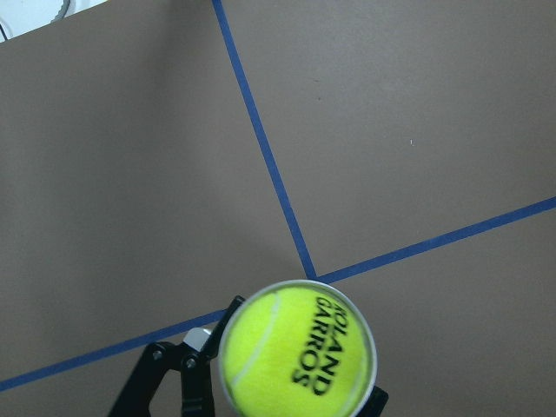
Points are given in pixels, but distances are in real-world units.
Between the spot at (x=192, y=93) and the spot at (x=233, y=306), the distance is 33.0 centimetres.
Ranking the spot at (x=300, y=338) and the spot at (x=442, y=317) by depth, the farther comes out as the spot at (x=442, y=317).
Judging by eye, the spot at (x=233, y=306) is 19.6 centimetres from the camera.
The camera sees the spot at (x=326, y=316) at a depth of 16.7 centimetres.
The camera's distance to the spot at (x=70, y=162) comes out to 46.5 centimetres.
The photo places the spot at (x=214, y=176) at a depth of 44.1 centimetres.
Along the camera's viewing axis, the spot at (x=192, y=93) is 46.2 centimetres out.
